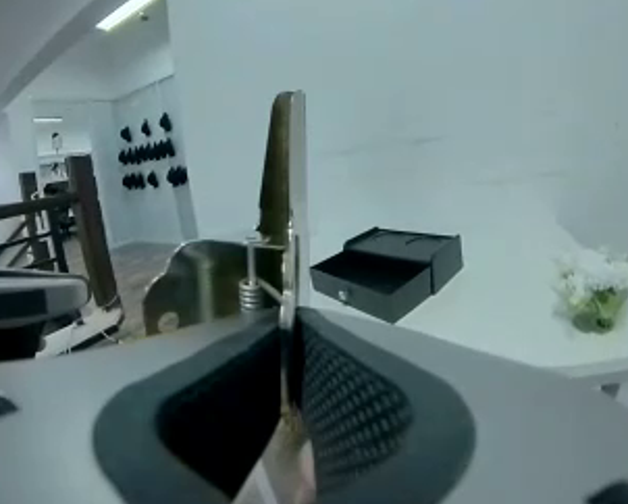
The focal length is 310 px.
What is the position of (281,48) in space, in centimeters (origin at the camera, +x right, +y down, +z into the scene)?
(-11.1, -70.7, 94.7)

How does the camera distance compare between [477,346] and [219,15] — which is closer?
[477,346]

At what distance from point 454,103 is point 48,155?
16.755 feet

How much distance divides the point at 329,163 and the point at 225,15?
2.447ft

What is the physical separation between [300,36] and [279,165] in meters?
1.04

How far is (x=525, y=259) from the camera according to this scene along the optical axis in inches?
27.18

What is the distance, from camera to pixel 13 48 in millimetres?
1759

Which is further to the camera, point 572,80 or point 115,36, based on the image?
point 115,36

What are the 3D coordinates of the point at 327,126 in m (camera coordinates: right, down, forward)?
(0.049, -0.415, 0.990)

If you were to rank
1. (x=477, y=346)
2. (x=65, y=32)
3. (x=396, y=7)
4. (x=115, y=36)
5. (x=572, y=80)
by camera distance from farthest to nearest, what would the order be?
(x=115, y=36)
(x=65, y=32)
(x=396, y=7)
(x=572, y=80)
(x=477, y=346)

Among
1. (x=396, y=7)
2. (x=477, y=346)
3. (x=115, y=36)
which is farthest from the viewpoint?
(x=115, y=36)

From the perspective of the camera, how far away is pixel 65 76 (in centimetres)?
315.6

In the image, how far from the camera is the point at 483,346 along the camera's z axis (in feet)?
1.56

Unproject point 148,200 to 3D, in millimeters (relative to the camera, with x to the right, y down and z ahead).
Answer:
(-2513, -673, 4409)

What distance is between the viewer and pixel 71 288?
0.693 feet

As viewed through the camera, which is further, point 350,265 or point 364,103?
point 364,103

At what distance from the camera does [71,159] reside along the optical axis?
1.77m

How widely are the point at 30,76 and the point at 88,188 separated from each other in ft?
4.89

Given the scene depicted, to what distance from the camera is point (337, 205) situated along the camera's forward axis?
108.1 centimetres

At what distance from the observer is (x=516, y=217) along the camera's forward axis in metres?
0.86

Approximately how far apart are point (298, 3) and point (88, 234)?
6.770ft

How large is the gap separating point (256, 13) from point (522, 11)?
91.5 cm

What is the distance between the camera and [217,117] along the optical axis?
3.793ft
